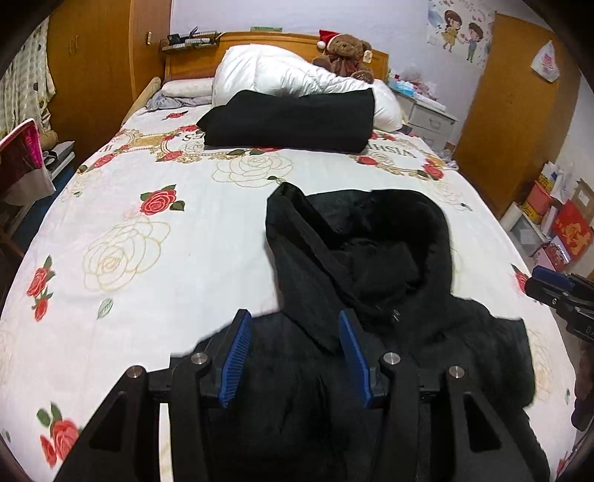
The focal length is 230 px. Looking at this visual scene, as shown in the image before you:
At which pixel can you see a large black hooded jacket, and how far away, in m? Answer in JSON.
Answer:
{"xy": [371, 289], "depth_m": 0.277}

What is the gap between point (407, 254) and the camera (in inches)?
12.63

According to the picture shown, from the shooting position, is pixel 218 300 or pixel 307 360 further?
pixel 218 300

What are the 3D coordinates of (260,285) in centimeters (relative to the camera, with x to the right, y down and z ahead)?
(-4.6, 4.4, 31.5)

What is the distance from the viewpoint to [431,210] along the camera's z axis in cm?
27.7

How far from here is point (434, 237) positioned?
0.28 meters

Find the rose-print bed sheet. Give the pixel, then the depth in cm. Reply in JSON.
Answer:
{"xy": [149, 230], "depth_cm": 35.9}

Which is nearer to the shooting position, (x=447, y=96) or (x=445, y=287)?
(x=445, y=287)

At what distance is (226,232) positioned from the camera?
37.2 cm

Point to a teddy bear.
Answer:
(345,48)

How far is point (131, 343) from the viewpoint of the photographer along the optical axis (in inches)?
8.98

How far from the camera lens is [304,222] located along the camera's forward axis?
29.3 centimetres

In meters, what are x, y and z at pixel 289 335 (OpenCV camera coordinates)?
(-0.004, 0.087, 0.233)

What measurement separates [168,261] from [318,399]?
28.9 cm

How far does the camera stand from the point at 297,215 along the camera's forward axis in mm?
294

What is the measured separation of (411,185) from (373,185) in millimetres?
145

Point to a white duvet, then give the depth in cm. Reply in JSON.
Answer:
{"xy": [290, 74], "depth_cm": 68.7}

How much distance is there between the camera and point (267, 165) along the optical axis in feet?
1.74

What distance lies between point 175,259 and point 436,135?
1563mm

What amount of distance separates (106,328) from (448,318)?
48.6 centimetres

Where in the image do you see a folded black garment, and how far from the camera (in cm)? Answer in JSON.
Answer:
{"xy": [293, 119], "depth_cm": 56.9}

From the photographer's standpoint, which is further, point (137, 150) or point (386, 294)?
point (137, 150)
